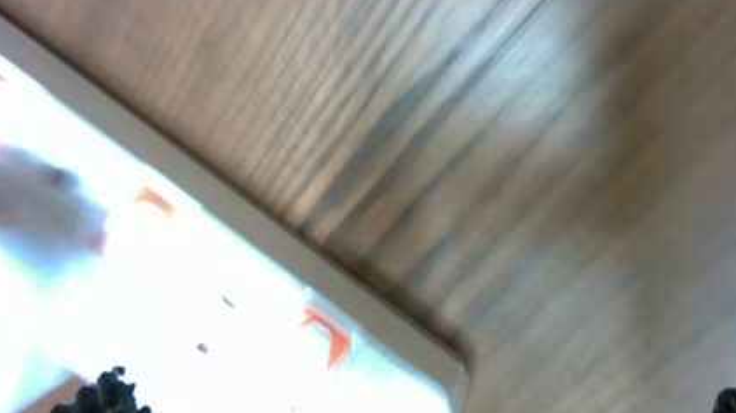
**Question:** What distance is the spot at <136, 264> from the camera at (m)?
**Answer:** 0.159 m

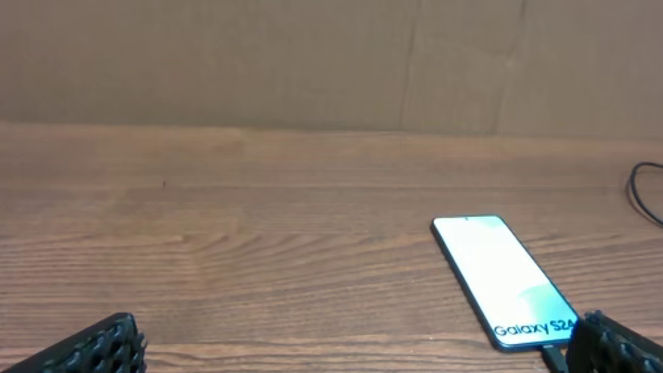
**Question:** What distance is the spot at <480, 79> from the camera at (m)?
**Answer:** 0.595 m

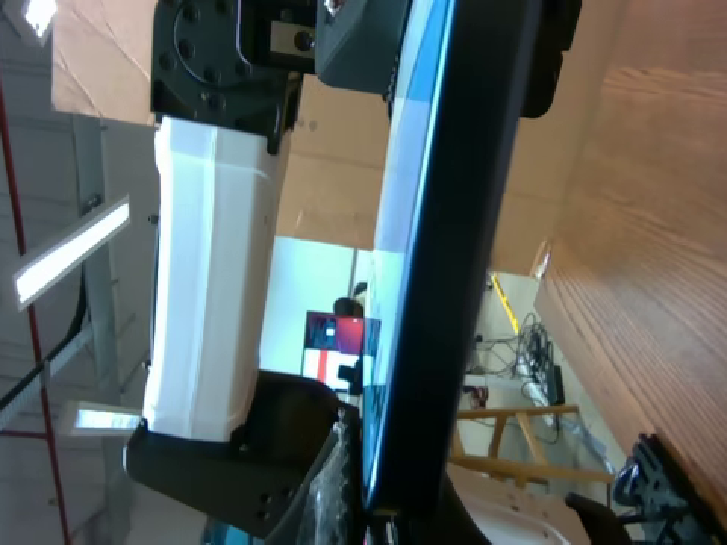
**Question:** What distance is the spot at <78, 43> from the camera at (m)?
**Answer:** 0.731 m

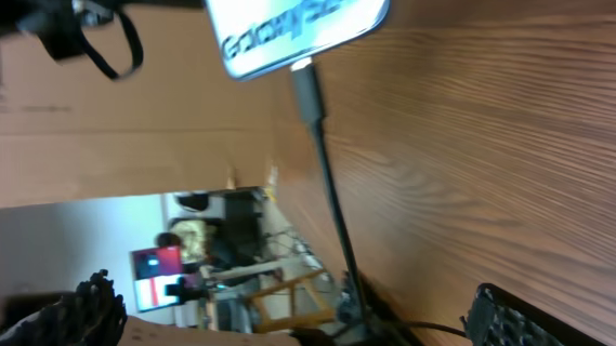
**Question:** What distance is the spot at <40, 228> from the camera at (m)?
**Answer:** 3.182 m

